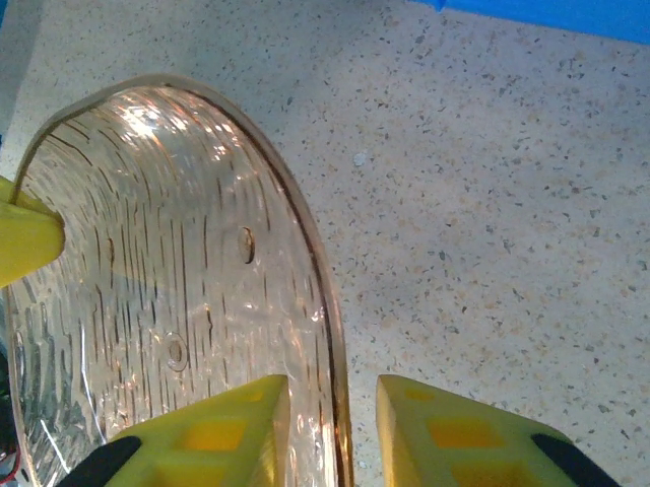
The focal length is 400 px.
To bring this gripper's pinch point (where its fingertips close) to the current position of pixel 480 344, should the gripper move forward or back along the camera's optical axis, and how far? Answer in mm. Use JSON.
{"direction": "forward", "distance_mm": 104}

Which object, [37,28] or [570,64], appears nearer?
[570,64]

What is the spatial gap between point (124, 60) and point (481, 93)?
28.9 cm

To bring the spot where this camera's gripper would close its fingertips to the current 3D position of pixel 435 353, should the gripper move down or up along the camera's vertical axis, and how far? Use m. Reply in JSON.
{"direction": "down", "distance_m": 0.021}

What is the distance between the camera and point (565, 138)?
0.598ft

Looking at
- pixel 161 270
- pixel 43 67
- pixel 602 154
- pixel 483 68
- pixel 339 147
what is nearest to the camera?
pixel 161 270

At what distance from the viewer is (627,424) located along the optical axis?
170 mm

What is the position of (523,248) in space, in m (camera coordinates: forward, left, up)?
(0.189, -0.094, 0.000)

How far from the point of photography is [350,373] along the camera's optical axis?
0.750 ft

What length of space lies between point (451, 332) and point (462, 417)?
0.140 metres

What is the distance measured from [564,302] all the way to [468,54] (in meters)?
0.132

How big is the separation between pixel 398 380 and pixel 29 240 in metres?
0.127

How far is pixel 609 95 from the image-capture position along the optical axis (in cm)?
17.5

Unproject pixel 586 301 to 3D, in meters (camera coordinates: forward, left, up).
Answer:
(0.177, -0.117, -0.024)

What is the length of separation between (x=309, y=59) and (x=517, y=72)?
0.397ft

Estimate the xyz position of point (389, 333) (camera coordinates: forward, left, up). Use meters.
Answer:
(0.219, -0.035, -0.047)

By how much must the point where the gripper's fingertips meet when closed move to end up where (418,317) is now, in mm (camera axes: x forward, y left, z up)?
(119, -48, -2)

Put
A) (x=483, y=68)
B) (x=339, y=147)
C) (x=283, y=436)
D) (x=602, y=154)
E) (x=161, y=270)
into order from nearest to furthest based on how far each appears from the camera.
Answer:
(x=283, y=436)
(x=161, y=270)
(x=602, y=154)
(x=483, y=68)
(x=339, y=147)

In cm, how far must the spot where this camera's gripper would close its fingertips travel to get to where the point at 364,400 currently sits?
14.3

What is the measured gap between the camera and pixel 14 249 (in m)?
0.128

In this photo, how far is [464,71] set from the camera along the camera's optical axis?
0.203 m

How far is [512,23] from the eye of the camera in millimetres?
193

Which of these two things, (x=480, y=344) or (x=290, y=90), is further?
(x=290, y=90)

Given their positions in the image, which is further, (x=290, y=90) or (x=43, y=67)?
(x=43, y=67)

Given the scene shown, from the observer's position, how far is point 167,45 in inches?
11.95

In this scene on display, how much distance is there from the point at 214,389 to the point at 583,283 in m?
0.163

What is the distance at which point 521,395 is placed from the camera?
7.41 inches
